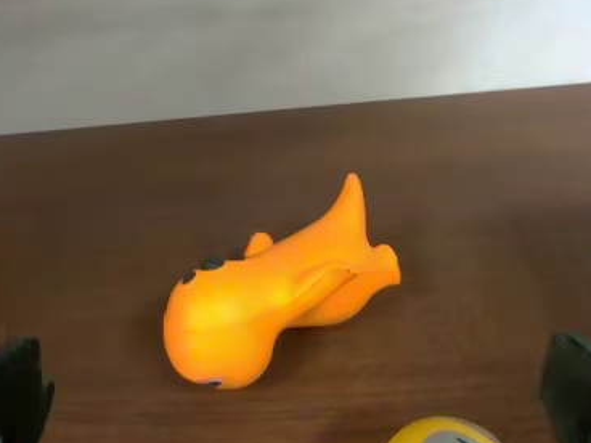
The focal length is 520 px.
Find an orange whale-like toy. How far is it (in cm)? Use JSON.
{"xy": [304, 280], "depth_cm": 28.2}
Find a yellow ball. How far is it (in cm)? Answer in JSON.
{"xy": [439, 440], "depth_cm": 19.4}
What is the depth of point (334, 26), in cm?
58.2
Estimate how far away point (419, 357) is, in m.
0.30
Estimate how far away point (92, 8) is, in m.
0.59
